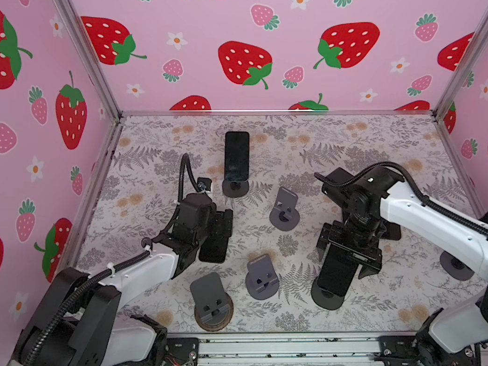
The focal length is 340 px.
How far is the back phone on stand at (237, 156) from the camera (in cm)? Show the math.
Edges: (237, 131), (237, 180)
Physical span ≈ 14.0 cm
Span in pixels = 180 - 131 = 49 px
Distance = focal length × physical span / span in pixels = 340 × 14.0 / 49 = 97.1 cm
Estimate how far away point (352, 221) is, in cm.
66.4
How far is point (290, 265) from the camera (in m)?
0.886
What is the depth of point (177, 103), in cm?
124.2
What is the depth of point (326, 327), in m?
0.795
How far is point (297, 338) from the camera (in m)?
0.785
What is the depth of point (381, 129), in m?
1.194
